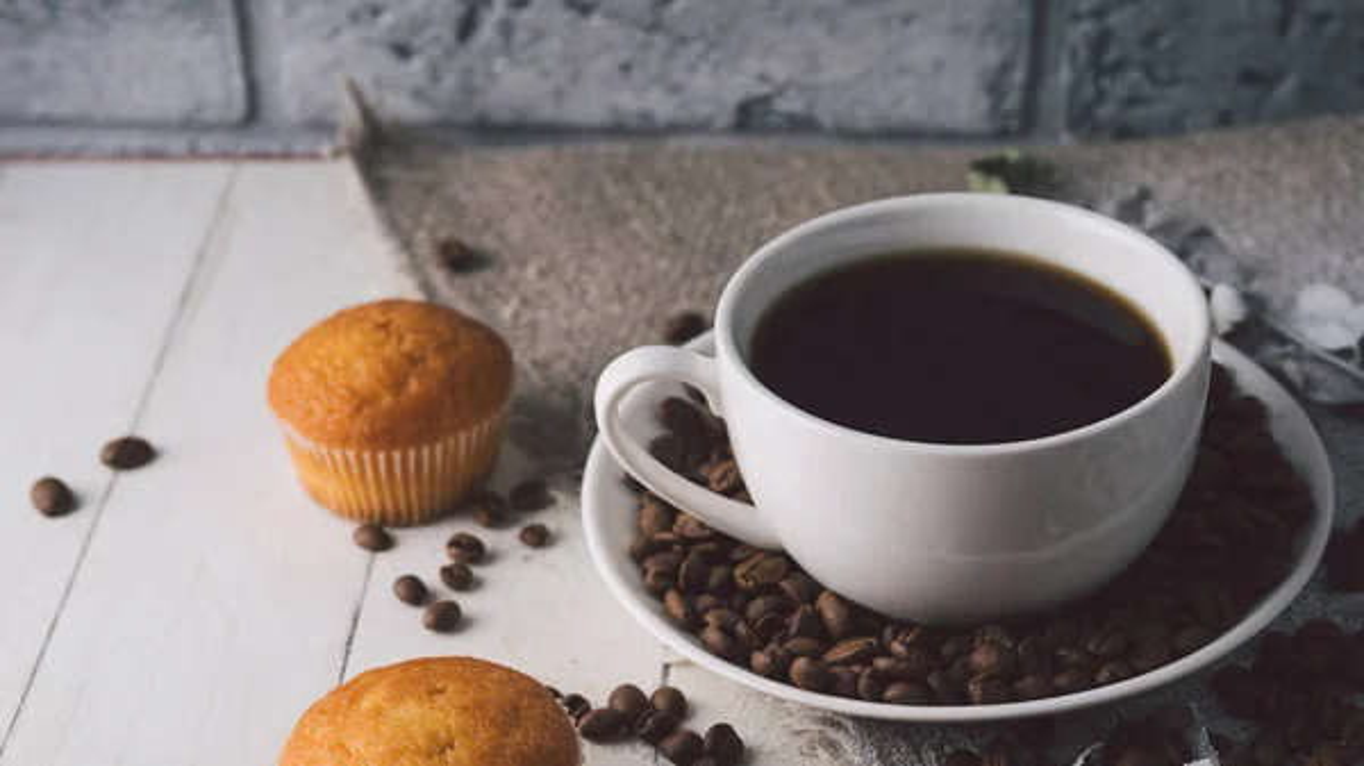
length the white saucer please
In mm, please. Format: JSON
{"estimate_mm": 153}
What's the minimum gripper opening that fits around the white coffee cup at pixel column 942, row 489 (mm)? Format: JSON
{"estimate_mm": 115}
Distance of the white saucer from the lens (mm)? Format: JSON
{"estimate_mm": 574}
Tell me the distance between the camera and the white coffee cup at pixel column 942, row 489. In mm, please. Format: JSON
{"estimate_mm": 539}
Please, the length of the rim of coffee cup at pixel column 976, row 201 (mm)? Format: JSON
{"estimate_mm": 97}
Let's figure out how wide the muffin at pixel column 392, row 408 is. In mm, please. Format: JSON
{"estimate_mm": 52}
